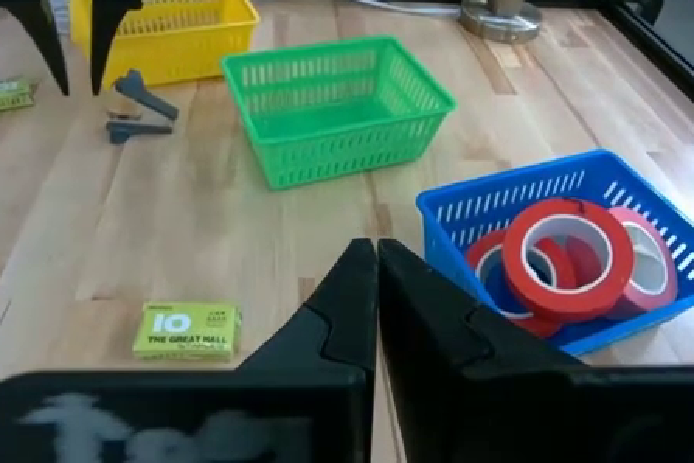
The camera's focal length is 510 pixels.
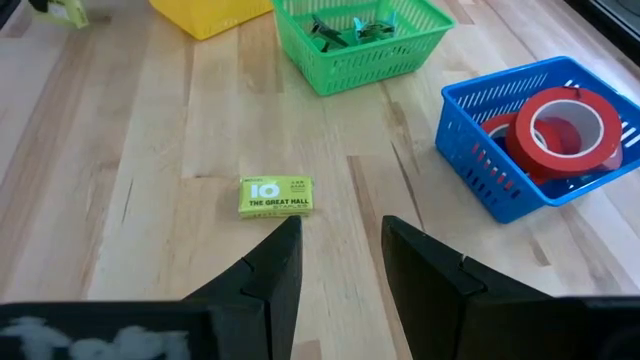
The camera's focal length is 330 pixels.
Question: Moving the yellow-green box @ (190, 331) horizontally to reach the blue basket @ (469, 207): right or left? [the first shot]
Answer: right

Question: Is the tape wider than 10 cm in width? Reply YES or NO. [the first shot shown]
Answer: NO

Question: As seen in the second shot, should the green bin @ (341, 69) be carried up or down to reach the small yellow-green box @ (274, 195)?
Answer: down

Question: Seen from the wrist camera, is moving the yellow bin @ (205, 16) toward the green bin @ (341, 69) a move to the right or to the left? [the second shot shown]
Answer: right

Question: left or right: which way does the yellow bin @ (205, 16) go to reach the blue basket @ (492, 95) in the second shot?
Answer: right

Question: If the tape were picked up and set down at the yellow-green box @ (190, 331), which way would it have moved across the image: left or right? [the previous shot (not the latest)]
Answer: left

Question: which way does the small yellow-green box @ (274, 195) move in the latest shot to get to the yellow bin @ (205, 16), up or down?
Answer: up

